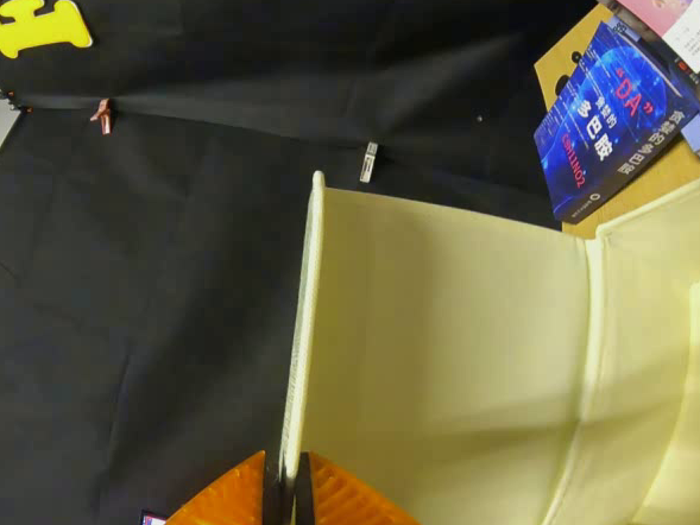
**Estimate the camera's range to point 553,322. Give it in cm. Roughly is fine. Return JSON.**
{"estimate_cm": 21}

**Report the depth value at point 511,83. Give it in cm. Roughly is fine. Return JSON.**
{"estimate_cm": 69}

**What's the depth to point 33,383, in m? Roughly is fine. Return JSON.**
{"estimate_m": 0.72}

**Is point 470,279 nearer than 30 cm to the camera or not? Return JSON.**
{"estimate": true}

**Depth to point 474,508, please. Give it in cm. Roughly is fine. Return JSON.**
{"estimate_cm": 17}

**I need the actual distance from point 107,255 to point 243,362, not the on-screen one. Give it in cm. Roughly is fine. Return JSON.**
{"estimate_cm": 46}

